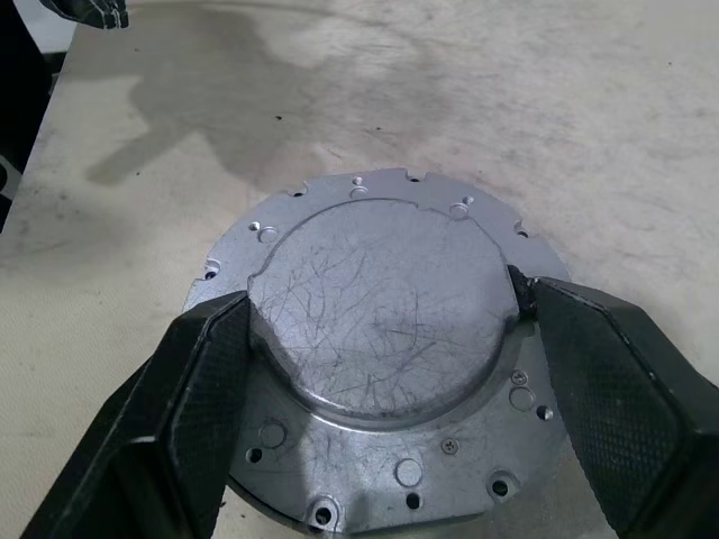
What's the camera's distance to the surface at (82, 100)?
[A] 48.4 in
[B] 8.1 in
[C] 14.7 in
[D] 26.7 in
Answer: [B] 8.1 in
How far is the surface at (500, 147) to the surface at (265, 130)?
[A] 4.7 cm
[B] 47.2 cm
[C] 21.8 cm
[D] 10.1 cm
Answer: [D] 10.1 cm
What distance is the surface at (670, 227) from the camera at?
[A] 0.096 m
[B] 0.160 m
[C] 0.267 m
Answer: [B] 0.160 m
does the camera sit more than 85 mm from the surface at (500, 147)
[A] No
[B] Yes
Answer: [B] Yes
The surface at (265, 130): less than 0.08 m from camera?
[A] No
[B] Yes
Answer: [A] No
